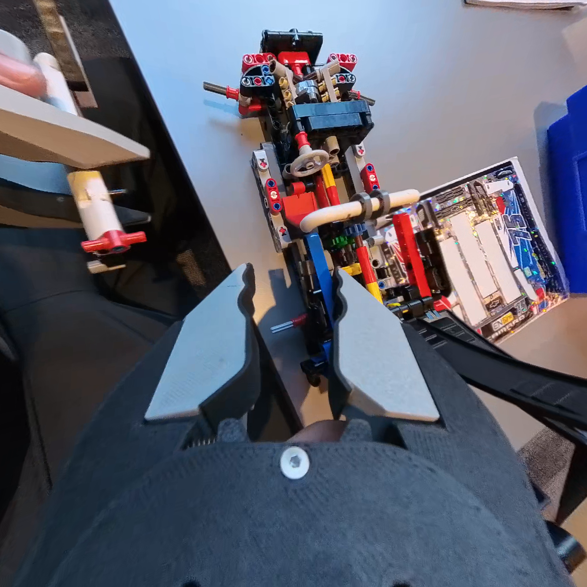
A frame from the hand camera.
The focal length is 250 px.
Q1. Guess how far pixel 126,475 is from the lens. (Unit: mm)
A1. 51 millimetres.

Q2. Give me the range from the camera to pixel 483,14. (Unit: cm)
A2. 26.3 centimetres.

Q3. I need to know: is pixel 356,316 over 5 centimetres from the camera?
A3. Yes.

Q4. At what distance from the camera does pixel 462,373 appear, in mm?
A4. 111 millimetres.

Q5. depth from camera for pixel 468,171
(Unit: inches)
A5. 9.6 inches.

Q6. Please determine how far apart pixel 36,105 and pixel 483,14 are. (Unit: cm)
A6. 41.2 centimetres.

